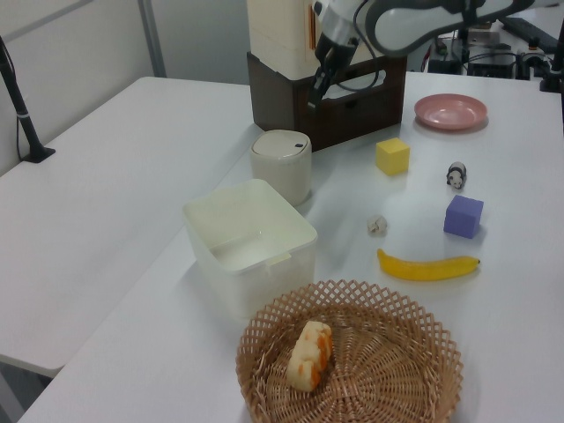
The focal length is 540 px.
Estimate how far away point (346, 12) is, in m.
0.952
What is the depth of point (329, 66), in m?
1.036
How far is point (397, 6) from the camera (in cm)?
84.3
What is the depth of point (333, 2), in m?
0.965
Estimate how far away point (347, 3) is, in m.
0.943
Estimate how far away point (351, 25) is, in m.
0.964
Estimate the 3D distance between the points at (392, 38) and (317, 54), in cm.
20.9
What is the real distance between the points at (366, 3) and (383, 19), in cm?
10.1
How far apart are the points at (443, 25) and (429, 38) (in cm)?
3.0
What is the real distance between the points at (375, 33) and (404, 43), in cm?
4.8
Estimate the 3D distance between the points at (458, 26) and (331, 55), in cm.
25.5
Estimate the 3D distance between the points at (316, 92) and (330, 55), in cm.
7.8
